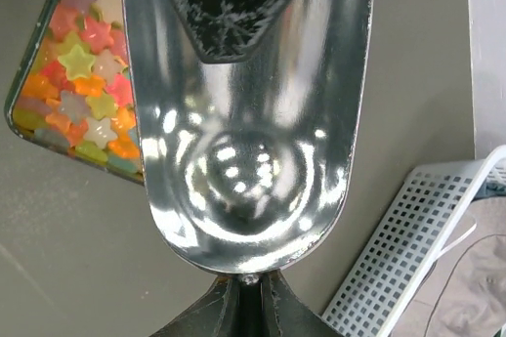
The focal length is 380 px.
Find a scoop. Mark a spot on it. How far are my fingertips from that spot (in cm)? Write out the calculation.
Where the fingertips would meet: at (253, 271), depth ≈ 14.9 cm
Scoop: at (248, 71), depth ≈ 10.2 cm
Ahead = object depth - fingertip depth = 10.2 - 14.9 = -4.7 cm
Right of the fingertips ≈ 0.0 cm
Down from the fingertips ≈ -5.9 cm
Distance = sqrt(ahead^2 + right^2 + down^2) = sqrt((-4.7)^2 + 0.0^2 + (-5.9)^2) = 7.5 cm
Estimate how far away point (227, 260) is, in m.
0.11
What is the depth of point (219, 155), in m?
0.11
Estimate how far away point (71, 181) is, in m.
0.27
